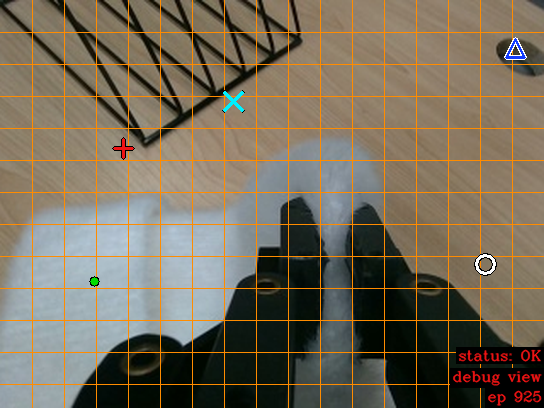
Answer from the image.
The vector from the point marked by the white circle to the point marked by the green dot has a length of 236 mm.
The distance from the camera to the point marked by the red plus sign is 254 mm.
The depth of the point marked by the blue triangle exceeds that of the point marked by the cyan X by 55 mm.
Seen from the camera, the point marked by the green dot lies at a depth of 207 mm.
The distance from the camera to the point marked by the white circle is 230 mm.
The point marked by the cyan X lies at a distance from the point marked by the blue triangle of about 274 mm.
